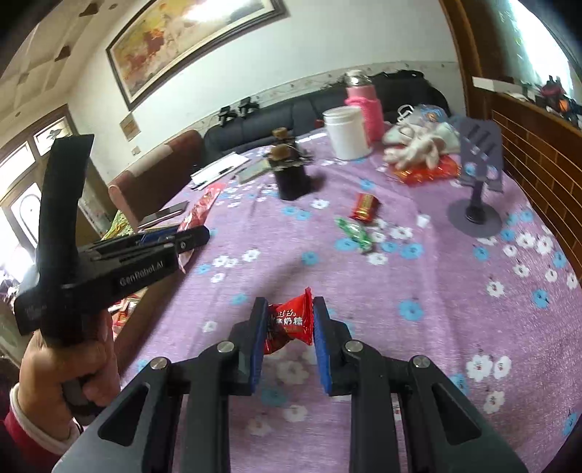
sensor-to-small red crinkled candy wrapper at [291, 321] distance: 106 mm
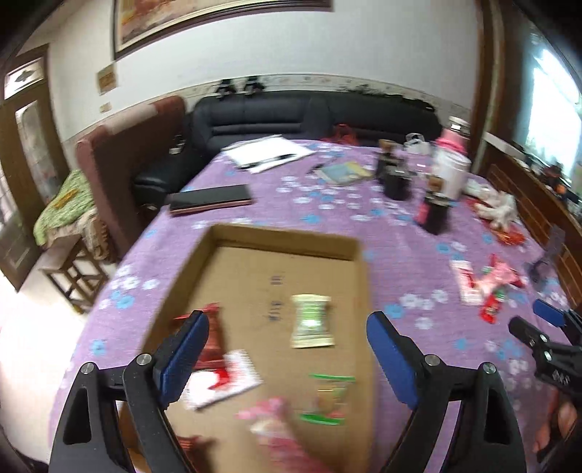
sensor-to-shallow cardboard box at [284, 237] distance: 284 mm
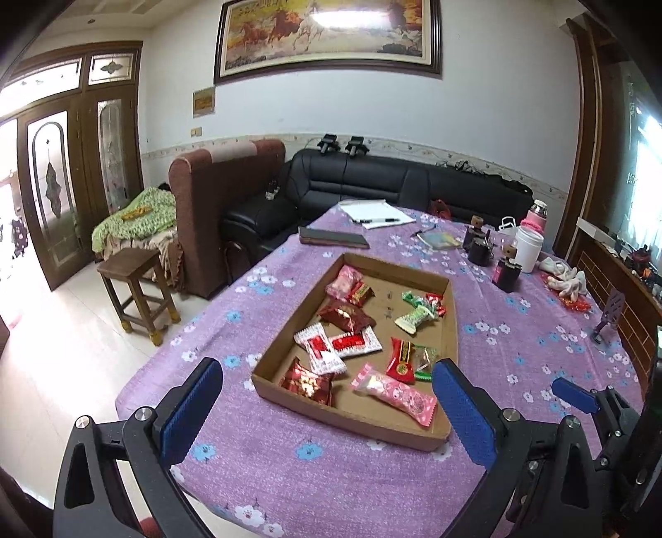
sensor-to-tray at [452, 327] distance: 321 mm
